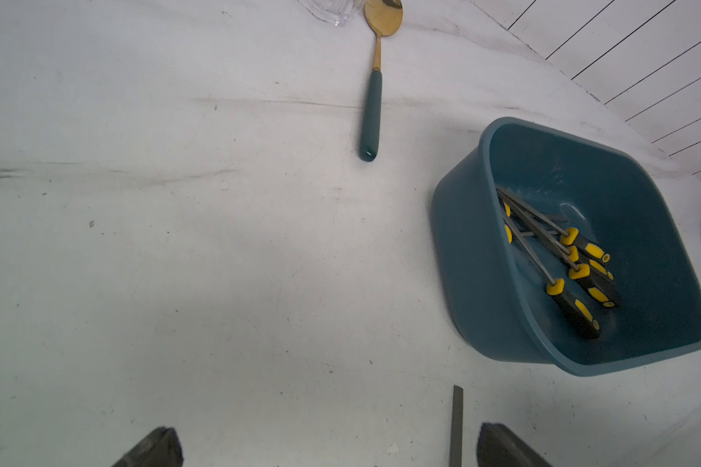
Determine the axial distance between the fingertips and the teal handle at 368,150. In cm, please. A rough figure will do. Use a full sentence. The forward offset of the teal handle at 368,150 from the gripper's fingertips along the gripper's pointing direction is 18 cm.
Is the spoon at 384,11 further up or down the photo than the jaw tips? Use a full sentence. In the photo, the spoon at 384,11 appears further up.
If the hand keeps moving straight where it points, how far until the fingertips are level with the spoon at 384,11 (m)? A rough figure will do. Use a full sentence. Counting only the direction the gripper points, the spoon at 384,11 is ahead of the jaw tips by 0.29 m.
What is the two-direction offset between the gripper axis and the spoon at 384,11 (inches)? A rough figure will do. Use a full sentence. To center the spoon at 384,11 on the tool axis, the gripper moves 2 in to the right and 6 in up.
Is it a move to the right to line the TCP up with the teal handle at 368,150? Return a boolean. True
